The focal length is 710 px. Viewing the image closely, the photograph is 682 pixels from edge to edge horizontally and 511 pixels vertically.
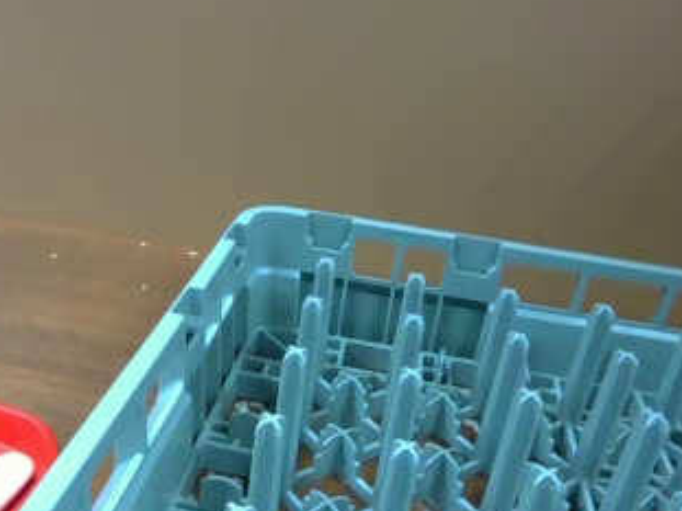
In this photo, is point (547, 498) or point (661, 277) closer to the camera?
point (547, 498)

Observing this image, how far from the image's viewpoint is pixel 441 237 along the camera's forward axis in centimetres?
44.7

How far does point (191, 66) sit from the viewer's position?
579 mm

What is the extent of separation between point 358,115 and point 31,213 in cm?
31.9

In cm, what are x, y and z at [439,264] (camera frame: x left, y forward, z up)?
(-6.3, 46.4, -0.6)

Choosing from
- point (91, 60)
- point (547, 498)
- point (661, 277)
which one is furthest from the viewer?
point (91, 60)

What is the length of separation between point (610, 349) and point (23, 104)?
510 millimetres

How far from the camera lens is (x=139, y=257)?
597 millimetres

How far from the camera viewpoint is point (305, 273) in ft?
1.532

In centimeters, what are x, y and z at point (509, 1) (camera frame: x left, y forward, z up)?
(-12.2, 53.3, 18.4)

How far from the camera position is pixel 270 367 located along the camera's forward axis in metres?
0.436

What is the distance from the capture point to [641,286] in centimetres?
47.5

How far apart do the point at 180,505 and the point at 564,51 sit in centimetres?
41.8

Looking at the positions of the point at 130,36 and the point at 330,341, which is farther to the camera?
the point at 130,36

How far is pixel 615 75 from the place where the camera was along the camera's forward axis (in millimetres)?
542

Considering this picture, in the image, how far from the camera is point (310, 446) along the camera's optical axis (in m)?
0.386

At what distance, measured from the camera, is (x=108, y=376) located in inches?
17.15

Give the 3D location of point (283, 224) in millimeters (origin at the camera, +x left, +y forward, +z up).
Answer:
(37, 453, 19)

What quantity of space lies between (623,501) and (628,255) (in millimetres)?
300

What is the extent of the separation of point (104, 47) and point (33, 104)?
8.6 cm

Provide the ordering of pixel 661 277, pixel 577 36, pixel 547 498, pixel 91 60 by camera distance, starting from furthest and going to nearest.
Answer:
pixel 91 60 > pixel 577 36 > pixel 661 277 > pixel 547 498

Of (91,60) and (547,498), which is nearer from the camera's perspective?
(547,498)

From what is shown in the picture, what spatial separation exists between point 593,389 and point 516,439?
0.152 metres
